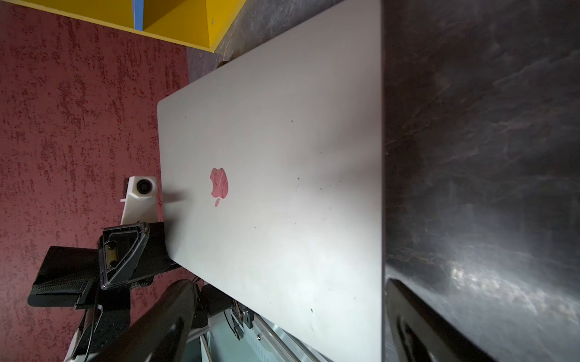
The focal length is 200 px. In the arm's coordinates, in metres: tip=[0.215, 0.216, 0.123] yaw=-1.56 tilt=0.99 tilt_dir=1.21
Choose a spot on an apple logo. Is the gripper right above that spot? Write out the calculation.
Apple logo: at (218, 177)
Where the gripper would land: (348, 262)
Gap right in the picture ≈ -0.141 m
Gap up in the picture ≈ 0.032 m
Picture right, in the arm's axes = (cos(yaw), sin(yaw)) = (cos(-1.56), sin(-1.56)) = (0.011, -1.000)
Picture up, in the arm's axes = (-sin(yaw), cos(yaw)) = (1.000, 0.011)
Move = gap right * picture right + gap up * picture up = -0.141 * (0.011, -1.000) + 0.032 * (1.000, 0.011) = (0.030, 0.141) m
Goal = tip + move = (0.215, 0.216) + (0.030, 0.141) = (0.245, 0.357) m
Distance to move = sqrt(0.030^2 + 0.141^2) = 0.144 m
Lined up (within 0.02 m)? 0.144 >= 0.02, so no
